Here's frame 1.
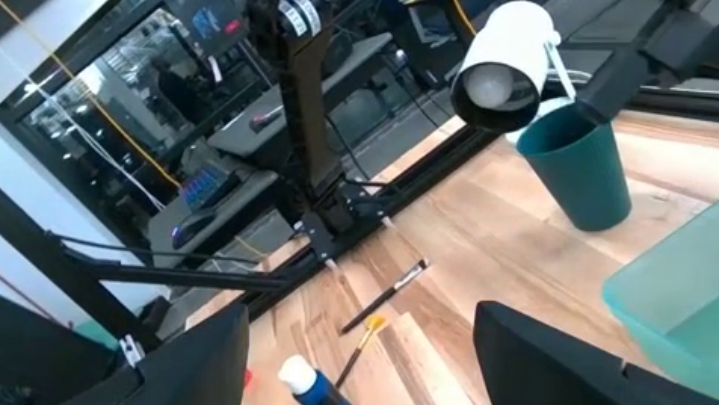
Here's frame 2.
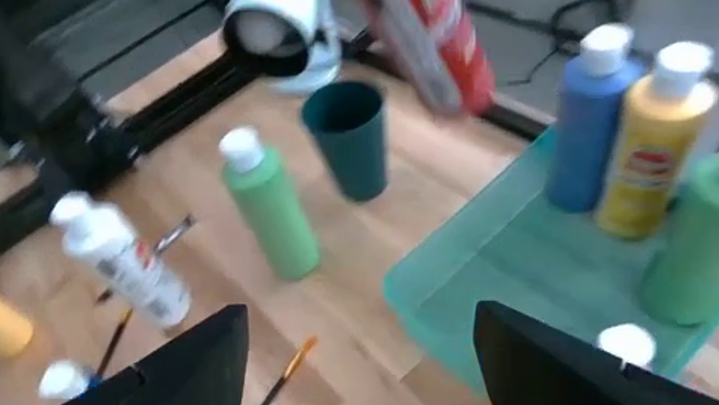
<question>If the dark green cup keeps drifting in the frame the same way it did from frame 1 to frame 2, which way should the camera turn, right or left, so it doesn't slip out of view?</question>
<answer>left</answer>
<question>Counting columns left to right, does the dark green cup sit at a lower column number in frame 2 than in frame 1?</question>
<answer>yes</answer>
